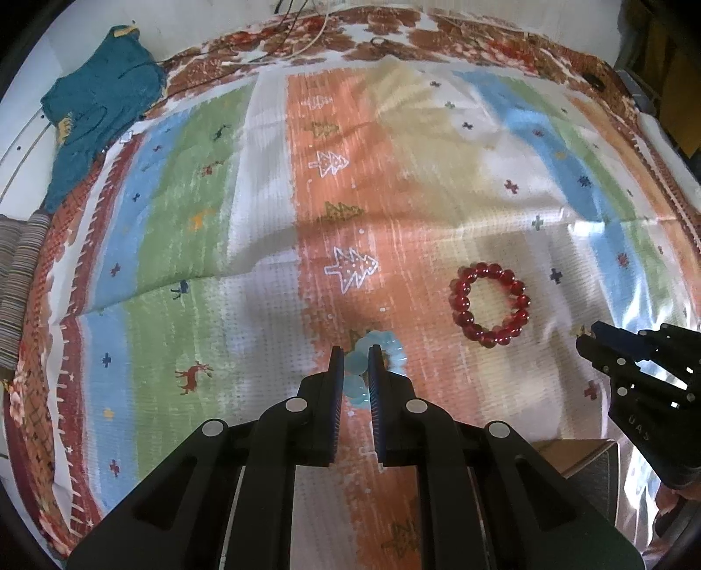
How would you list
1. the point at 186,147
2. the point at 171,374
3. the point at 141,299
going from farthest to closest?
the point at 186,147 > the point at 141,299 > the point at 171,374

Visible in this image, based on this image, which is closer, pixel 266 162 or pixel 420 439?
pixel 420 439

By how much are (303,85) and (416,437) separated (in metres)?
0.463

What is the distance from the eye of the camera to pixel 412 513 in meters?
0.141

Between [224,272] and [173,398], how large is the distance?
11.6 cm

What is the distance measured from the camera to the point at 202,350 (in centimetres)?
18.5

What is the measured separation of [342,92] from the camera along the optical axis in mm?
320

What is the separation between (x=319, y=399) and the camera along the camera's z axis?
8.2 cm

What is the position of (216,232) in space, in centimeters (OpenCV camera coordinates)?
(-13.3, -5.4, 22.9)

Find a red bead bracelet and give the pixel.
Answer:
[488, 307]

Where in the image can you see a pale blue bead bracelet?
(355,366)

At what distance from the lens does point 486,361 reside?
186 millimetres

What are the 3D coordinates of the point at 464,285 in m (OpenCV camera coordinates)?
(0.088, -0.003, 0.205)

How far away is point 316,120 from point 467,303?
0.280m

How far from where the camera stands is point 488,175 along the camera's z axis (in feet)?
0.819

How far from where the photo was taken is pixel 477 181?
0.247 meters

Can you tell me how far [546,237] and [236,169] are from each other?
343 mm

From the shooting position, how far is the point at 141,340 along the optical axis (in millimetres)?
189

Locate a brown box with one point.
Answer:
(578, 457)

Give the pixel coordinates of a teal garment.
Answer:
(100, 110)

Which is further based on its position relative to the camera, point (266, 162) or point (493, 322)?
point (266, 162)
